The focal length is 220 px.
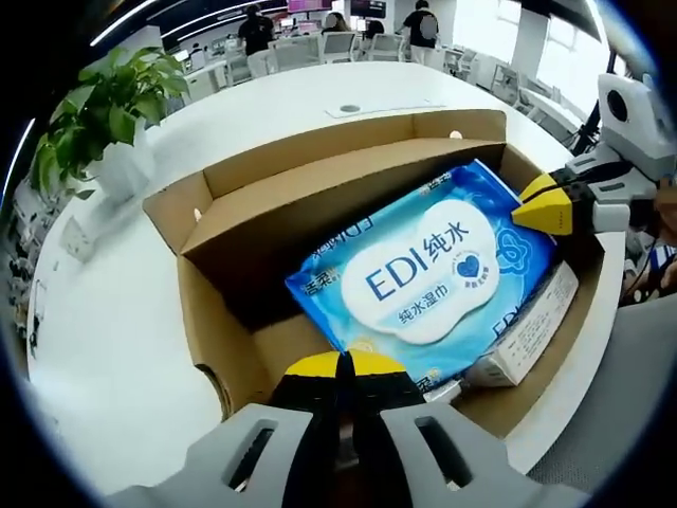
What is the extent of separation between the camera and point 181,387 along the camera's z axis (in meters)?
0.13

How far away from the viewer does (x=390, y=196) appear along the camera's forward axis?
0.481 feet

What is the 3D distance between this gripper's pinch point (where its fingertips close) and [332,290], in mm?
31

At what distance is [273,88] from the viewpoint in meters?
0.51

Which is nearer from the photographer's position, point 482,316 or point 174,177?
point 482,316

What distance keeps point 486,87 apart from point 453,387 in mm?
5506

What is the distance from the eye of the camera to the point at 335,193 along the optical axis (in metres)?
0.12

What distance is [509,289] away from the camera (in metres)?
0.12

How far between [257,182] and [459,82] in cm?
92.4

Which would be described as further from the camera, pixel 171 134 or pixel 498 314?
pixel 171 134

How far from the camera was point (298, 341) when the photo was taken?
15.8 cm

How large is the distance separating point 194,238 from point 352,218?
0.10 m

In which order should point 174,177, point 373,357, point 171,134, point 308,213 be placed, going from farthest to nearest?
point 171,134 → point 174,177 → point 308,213 → point 373,357

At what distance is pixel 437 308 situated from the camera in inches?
4.76

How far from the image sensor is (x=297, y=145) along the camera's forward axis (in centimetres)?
23.5

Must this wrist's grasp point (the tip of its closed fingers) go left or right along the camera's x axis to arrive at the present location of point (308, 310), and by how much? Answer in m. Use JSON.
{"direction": "left", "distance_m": 0.022}

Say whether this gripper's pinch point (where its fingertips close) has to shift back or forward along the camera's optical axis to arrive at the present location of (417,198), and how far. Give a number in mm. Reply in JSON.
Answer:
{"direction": "forward", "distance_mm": 20}

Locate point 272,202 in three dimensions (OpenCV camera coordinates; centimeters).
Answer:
(-4.3, -2.9, 12.4)

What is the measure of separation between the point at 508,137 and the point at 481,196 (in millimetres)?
412

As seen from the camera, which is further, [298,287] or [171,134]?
[171,134]

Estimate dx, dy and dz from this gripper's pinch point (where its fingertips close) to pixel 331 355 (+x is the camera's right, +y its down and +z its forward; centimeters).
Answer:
(-0.5, 0.0, -2.1)

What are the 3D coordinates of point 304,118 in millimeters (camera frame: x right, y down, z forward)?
(-80, -253, 361)

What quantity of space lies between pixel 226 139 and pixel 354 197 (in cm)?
35.9

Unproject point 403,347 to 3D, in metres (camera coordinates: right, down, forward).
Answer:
(0.033, 0.055, 0.120)

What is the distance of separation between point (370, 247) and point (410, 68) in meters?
0.98

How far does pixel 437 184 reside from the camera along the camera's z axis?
14.5cm

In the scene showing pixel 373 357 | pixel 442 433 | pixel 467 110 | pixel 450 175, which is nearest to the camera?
pixel 442 433
